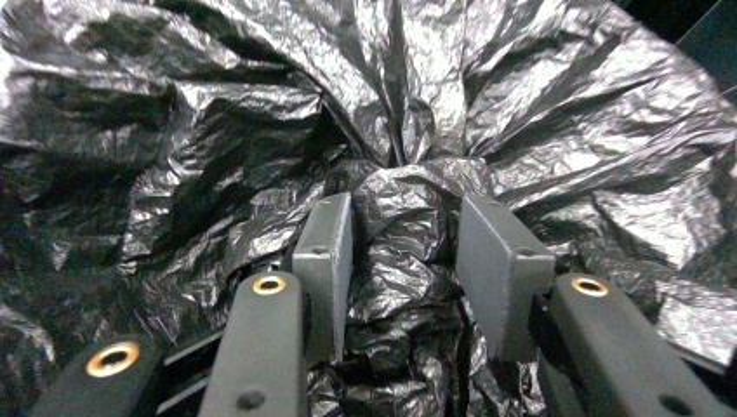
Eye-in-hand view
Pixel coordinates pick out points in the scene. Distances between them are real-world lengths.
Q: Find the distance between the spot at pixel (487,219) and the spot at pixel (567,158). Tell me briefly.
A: Roughly 0.093 m in a straight line.
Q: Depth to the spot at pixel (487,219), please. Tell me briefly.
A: 0.086 m, roughly.
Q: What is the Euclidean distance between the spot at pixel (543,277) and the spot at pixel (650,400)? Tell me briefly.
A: Approximately 0.027 m.
